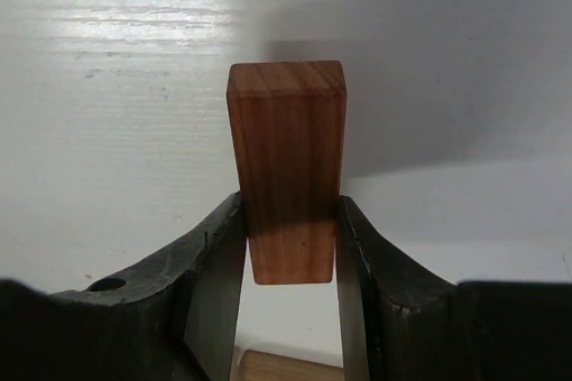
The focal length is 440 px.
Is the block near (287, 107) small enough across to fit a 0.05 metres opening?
Yes.
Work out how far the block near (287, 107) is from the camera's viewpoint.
~10.7 centimetres.
